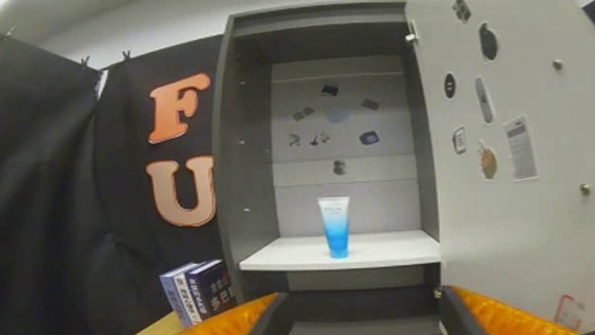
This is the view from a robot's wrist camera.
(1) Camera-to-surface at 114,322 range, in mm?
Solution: about 956 mm
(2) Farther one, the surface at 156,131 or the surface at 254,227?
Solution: the surface at 156,131
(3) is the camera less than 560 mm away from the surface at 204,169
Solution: no
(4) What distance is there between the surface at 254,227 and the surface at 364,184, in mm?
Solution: about 315 mm
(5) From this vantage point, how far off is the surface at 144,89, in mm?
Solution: about 1261 mm
